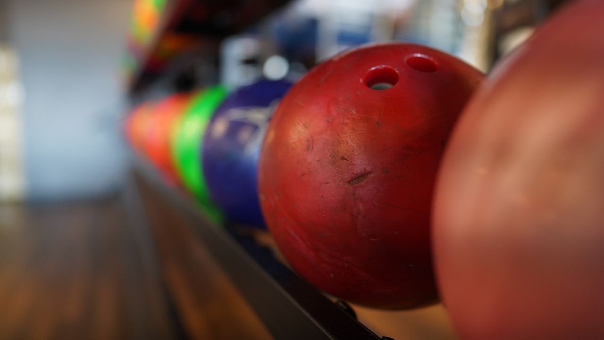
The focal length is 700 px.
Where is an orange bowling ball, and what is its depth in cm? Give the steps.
Pixel: (164, 134)
Edge pixels: (166, 180), (170, 95)
Size in the image = sqrt((170 - 166)^2 + (180 - 95)^2) = 85 px
True size: about 18.5 cm
Depth = focal length * true size / size in the image = 700 * 18.5 / 85 = 152.4 cm
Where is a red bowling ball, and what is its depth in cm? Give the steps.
Pixel: (364, 170)
Edge pixels: (336, 295), (392, 43)
Size in the image = sqrt((392 - 336)^2 + (295 - 43)^2) = 258 px
True size: about 24.1 cm
Depth = focal length * true size / size in the image = 700 * 24.1 / 258 = 65.4 cm
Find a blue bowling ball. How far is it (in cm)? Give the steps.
Pixel: (239, 148)
Edge pixels: (226, 214), (253, 84)
Size in the image = sqrt((253 - 226)^2 + (214 - 84)^2) = 133 px
True size: about 18.1 cm
Depth = focal length * true size / size in the image = 700 * 18.1 / 133 = 95.3 cm
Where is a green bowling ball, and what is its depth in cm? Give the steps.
Pixel: (193, 144)
Edge pixels: (199, 91), (209, 215)
Size in the image = sqrt((209 - 199)^2 + (215 - 91)^2) = 124 px
True size: about 21.1 cm
Depth = focal length * true size / size in the image = 700 * 21.1 / 124 = 119.1 cm
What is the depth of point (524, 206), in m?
0.491
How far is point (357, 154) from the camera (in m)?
0.633
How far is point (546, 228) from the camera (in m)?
0.486
